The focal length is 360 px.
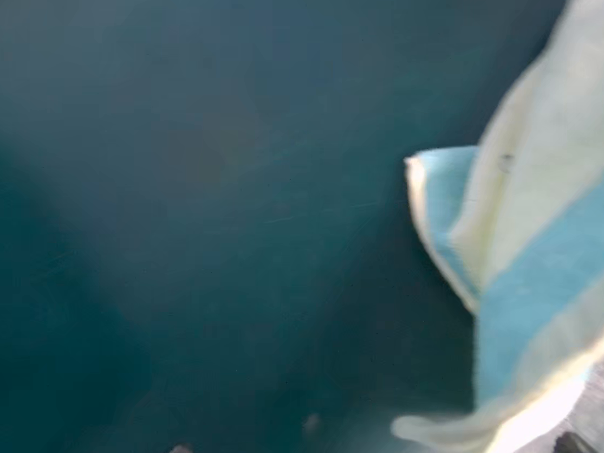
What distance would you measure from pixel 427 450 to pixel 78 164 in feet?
0.702

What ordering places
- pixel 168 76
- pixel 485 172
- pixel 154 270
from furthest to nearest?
1. pixel 168 76
2. pixel 154 270
3. pixel 485 172

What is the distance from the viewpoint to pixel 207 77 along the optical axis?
21.1 cm

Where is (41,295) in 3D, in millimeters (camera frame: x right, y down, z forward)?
(-119, 30, 197)

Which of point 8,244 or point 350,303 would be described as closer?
point 350,303

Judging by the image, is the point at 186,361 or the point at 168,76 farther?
the point at 168,76

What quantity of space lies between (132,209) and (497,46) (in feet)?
0.692

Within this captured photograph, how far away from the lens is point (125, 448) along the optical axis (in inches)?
6.89

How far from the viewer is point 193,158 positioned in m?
0.202

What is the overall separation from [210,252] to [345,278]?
67mm

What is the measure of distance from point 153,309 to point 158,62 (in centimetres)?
12.4

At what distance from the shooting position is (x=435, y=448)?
0.153 metres

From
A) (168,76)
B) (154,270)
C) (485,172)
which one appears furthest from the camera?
(168,76)

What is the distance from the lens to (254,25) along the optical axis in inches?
8.47

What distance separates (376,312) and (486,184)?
3.11 inches

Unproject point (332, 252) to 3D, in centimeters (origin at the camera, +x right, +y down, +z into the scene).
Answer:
(1.7, 1.3, 18.0)

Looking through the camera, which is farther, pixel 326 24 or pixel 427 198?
pixel 326 24

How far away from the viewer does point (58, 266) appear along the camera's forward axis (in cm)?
19.9

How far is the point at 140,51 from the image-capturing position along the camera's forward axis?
221mm

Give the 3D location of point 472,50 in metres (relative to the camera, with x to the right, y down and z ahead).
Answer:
(0.097, -0.093, 0.193)

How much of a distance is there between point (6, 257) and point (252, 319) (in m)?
0.122

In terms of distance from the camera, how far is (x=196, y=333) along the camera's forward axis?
181mm

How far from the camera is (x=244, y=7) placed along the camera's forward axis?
8.61 inches
